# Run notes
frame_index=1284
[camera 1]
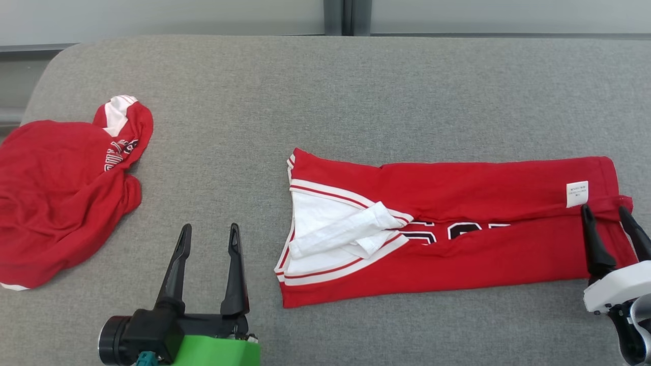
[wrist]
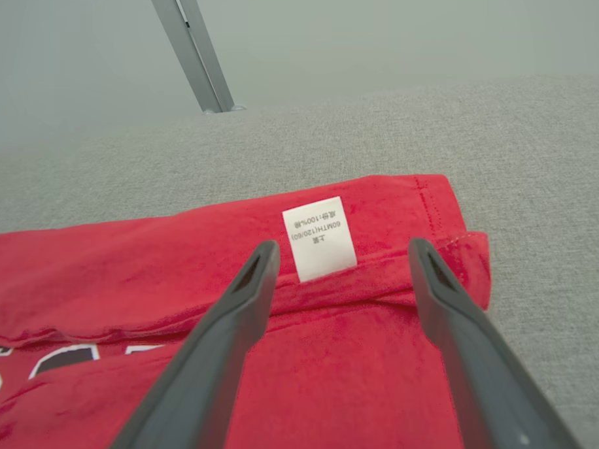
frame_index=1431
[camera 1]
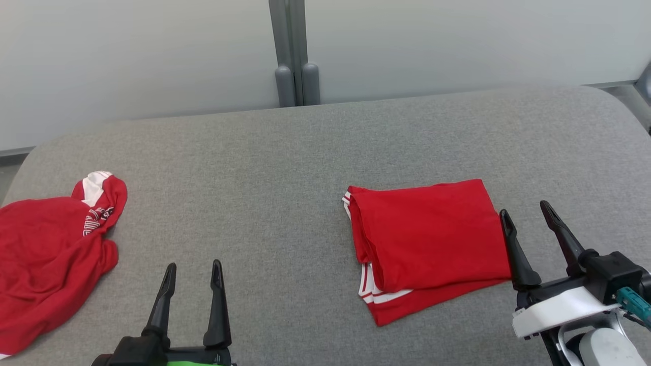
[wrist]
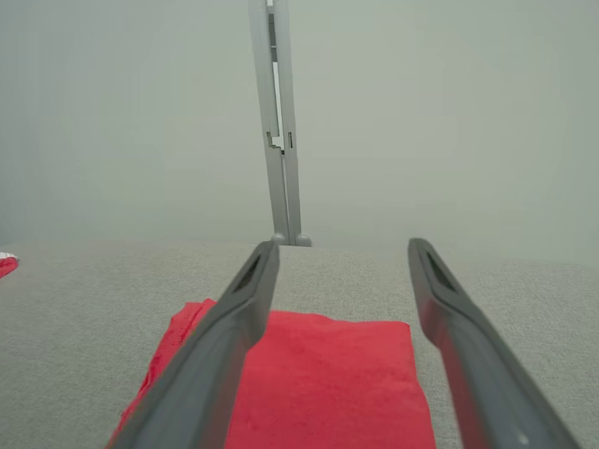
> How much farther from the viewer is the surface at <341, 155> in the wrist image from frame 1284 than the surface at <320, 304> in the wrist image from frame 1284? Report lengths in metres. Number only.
0.099
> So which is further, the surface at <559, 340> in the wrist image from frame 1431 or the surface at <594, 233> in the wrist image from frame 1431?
surface at <594, 233> in the wrist image from frame 1431
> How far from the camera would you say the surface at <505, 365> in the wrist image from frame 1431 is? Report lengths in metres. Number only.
0.060
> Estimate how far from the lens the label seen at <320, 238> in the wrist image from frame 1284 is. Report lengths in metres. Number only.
0.143
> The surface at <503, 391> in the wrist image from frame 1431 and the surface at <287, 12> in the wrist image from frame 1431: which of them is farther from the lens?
surface at <287, 12> in the wrist image from frame 1431
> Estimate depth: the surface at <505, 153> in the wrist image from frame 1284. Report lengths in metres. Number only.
0.218
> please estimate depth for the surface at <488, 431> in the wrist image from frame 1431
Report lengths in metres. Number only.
0.053
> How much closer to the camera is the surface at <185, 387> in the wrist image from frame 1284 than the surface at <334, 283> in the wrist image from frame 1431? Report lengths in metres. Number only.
0.338
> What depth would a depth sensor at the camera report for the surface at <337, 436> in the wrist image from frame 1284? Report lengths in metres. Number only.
0.120
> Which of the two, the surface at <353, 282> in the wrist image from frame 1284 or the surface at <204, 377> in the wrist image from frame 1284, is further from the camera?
surface at <353, 282> in the wrist image from frame 1284
